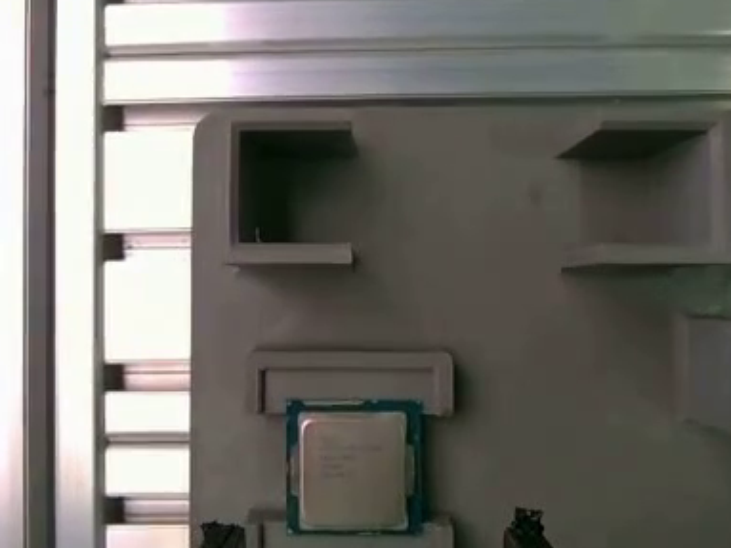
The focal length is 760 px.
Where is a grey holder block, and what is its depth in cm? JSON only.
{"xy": [657, 176], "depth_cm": 21.5}
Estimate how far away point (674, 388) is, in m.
0.219
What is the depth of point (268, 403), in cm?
21.2
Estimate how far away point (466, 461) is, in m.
0.220
